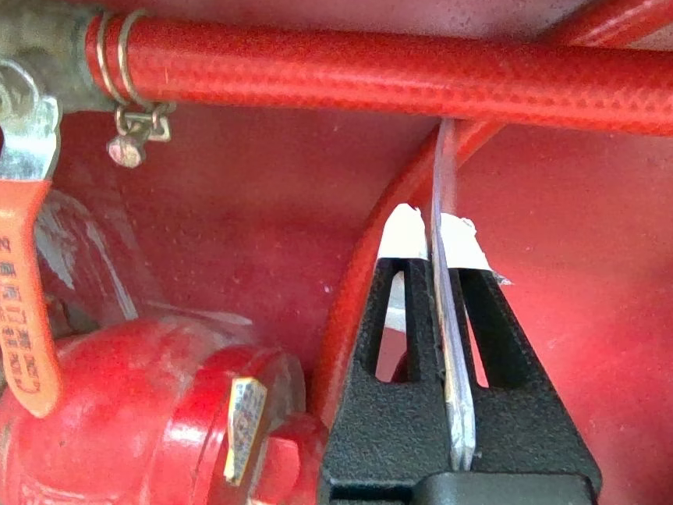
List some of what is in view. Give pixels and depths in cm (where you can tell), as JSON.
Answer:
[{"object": "inspection card", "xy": [443, 168]}, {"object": "red hose", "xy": [507, 76], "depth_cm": 12.8}, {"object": "orange lever handle", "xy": [12, 295], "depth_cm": 14.5}, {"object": "red valve", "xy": [117, 420], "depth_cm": 17.6}]

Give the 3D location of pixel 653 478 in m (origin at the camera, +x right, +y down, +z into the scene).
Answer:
(0.160, 0.114, 0.239)

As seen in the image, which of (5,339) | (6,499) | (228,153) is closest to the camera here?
(5,339)

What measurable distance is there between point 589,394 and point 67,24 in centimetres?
25.3

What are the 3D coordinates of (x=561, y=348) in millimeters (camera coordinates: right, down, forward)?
(107, 46, 230)

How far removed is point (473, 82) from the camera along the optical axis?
0.426ft

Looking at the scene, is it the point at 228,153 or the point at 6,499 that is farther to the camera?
the point at 228,153

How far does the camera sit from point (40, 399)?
15.8 cm

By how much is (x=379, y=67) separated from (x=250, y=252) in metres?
0.14

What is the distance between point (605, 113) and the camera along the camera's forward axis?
4.97 inches

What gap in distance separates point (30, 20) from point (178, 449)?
13.4cm

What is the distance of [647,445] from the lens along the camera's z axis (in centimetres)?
23.4

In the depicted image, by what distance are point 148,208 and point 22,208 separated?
12.5 cm

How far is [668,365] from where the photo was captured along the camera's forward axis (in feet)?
0.71

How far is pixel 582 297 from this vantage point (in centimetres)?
21.7

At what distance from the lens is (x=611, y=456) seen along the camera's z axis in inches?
9.57

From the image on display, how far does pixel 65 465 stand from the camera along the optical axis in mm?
175

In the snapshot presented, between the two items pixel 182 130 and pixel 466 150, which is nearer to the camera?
pixel 466 150
